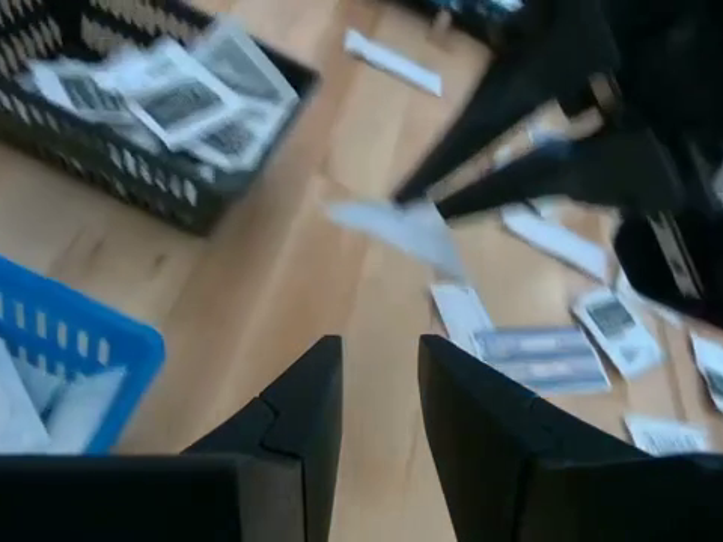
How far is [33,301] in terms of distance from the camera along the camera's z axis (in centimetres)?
14.6

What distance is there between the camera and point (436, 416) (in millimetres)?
93

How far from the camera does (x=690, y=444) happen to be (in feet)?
0.947

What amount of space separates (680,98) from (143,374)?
0.578ft

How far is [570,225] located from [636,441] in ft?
0.541

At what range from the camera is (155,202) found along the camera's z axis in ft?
0.724

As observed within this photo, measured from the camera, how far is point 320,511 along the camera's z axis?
0.071 m

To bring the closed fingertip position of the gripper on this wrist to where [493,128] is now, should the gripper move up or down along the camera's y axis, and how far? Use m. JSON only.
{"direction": "up", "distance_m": 0.067}

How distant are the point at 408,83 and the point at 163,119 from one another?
237mm

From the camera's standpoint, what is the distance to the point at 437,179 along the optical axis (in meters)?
0.173

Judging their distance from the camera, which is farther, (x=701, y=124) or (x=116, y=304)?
(x=116, y=304)

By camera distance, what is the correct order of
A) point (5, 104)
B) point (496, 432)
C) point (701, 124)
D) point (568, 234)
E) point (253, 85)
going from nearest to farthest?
point (496, 432)
point (701, 124)
point (5, 104)
point (253, 85)
point (568, 234)

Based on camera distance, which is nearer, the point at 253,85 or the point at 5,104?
the point at 5,104

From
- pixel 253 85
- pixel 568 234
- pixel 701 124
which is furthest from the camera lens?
pixel 568 234

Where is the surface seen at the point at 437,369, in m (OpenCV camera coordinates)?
(0.014, 0.018, 0.091)

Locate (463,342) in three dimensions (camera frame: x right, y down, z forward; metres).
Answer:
(0.055, 0.039, 0.267)

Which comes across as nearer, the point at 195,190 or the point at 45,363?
the point at 45,363

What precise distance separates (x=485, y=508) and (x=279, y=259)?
0.195m

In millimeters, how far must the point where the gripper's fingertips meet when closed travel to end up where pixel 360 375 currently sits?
126

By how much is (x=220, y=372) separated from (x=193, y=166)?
99 mm

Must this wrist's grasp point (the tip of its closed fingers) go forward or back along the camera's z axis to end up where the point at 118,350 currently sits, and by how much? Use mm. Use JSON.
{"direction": "forward", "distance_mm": 40}

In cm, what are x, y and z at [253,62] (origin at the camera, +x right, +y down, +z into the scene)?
(-5.8, -11.2, 25.9)

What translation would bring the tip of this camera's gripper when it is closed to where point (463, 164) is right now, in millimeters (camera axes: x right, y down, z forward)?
(30, -56, 60)

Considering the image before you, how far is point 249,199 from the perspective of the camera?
26.7 centimetres

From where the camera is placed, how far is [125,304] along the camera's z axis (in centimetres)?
20.6

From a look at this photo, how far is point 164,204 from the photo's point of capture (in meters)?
0.218

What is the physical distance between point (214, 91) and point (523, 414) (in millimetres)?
233
